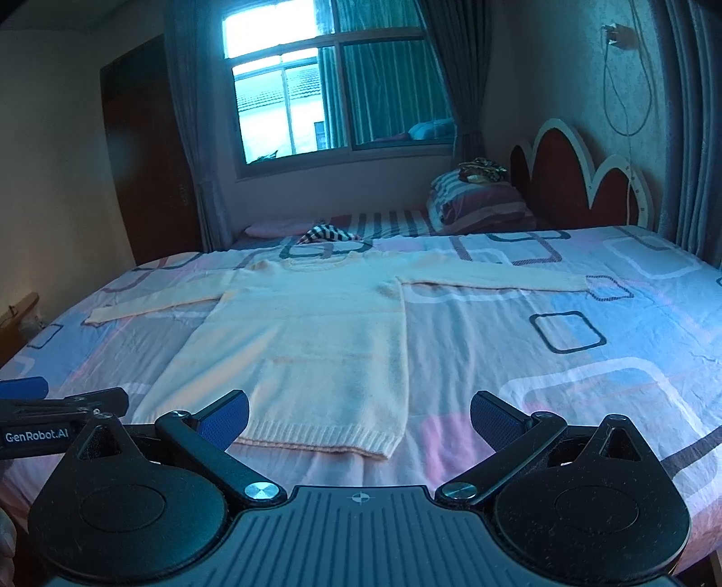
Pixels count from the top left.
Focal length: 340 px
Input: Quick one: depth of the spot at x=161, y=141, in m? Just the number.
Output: 2.07
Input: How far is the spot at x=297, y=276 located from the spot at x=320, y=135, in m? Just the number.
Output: 1.98
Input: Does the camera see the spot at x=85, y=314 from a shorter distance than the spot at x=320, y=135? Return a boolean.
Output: true
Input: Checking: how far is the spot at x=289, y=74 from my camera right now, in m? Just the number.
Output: 2.03
